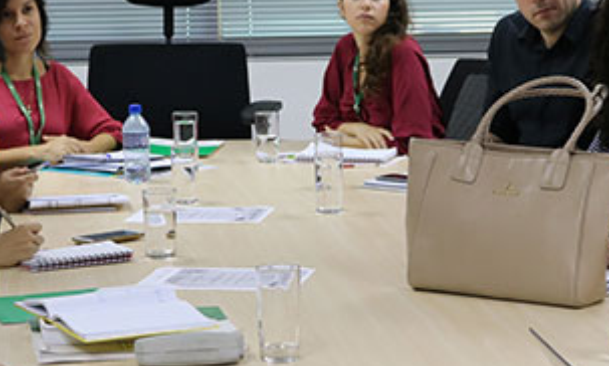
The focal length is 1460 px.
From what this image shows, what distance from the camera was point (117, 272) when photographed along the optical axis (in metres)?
3.00

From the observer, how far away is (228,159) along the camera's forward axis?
15.7ft

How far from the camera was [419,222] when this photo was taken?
2.70 meters

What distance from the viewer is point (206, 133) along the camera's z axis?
221 inches

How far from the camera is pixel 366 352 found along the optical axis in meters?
2.34

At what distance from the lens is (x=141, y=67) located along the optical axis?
18.4 ft

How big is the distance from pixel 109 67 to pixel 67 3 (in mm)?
1047

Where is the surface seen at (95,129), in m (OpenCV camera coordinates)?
(-0.74, -0.19, 5.23)

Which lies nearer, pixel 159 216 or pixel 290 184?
pixel 159 216

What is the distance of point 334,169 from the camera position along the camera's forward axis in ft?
12.2

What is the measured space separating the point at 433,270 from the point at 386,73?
8.97 feet

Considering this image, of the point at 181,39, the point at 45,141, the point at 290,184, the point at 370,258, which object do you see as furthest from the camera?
the point at 181,39

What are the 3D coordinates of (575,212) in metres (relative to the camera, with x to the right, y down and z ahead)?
(0.48, 0.05, 2.54)

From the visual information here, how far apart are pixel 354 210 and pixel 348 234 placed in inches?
13.8

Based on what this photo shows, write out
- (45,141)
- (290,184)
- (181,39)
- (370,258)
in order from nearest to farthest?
(370,258) → (290,184) → (45,141) → (181,39)

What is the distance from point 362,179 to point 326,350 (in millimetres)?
1933

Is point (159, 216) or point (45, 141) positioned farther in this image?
point (45, 141)

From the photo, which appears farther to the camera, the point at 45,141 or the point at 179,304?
the point at 45,141

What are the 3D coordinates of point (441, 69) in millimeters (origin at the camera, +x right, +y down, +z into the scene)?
(621, -516, 6616)

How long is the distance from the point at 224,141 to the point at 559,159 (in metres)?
2.86

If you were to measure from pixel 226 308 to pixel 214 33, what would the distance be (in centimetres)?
411

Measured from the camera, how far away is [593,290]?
2592mm

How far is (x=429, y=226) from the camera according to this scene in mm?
2686
